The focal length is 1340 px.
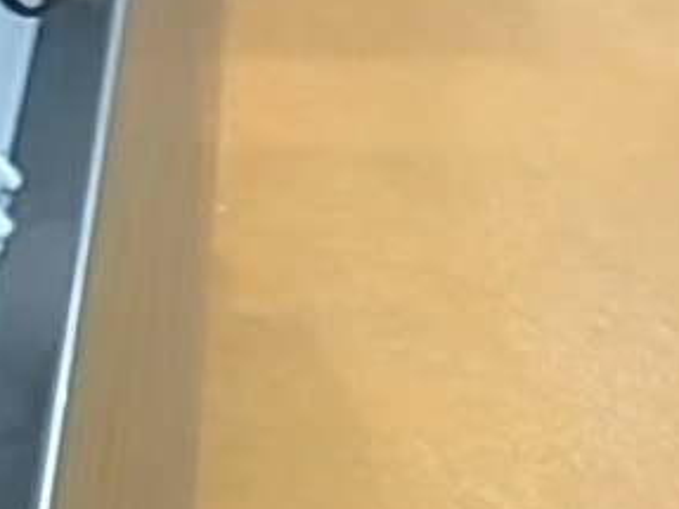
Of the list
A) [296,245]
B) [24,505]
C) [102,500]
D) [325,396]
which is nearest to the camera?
[24,505]

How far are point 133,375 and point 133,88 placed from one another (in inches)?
22.99

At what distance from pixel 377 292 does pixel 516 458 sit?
0.34m

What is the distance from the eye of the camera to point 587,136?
2.29m

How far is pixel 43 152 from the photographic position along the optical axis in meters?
0.81

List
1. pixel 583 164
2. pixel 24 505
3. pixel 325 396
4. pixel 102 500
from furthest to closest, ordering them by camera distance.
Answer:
pixel 583 164 → pixel 325 396 → pixel 102 500 → pixel 24 505

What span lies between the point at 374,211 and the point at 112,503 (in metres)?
0.66

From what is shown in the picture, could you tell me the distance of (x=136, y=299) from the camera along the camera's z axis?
1898 mm

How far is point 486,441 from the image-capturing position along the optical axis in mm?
1807

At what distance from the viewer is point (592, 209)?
6.994 ft

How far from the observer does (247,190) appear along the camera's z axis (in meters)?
2.09

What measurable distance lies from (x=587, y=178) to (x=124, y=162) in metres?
0.76

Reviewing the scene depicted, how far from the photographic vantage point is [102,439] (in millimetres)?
1719

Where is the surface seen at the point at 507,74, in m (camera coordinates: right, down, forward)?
(0.295, -0.313, 2.373)

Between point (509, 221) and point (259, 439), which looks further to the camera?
point (509, 221)

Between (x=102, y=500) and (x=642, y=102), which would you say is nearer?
(x=102, y=500)

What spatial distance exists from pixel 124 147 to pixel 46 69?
4.108 ft

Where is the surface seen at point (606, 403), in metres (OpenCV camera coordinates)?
(0.375, 0.209, 1.861)

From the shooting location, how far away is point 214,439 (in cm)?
175.2

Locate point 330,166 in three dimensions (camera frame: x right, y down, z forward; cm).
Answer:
(-1.4, -13.8, 215.4)

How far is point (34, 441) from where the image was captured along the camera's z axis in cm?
59.1

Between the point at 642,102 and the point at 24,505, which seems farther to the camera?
the point at 642,102

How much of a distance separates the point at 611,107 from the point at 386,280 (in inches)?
23.98
